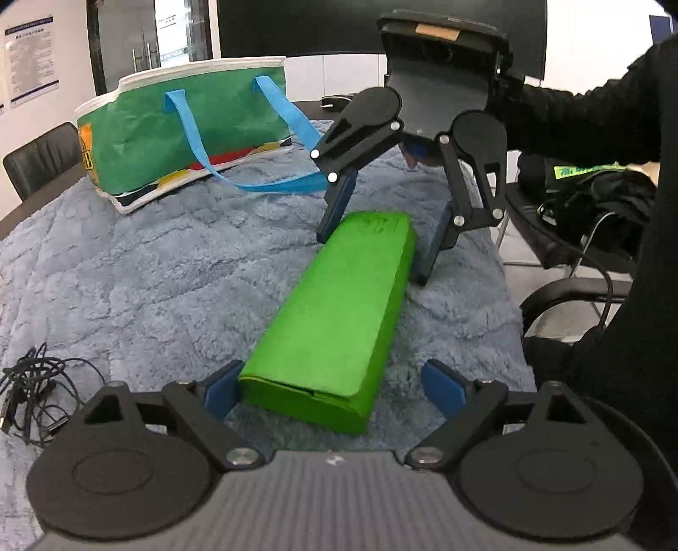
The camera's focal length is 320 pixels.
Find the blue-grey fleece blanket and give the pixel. (169,271)
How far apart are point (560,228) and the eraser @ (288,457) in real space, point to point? I can't tell, because I don't see any eraser.
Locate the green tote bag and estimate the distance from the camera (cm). (186,127), 24.8 centimetres
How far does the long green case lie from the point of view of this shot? 14.9 centimetres
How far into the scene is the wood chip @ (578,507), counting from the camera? No wood chip in view, so I can't say.
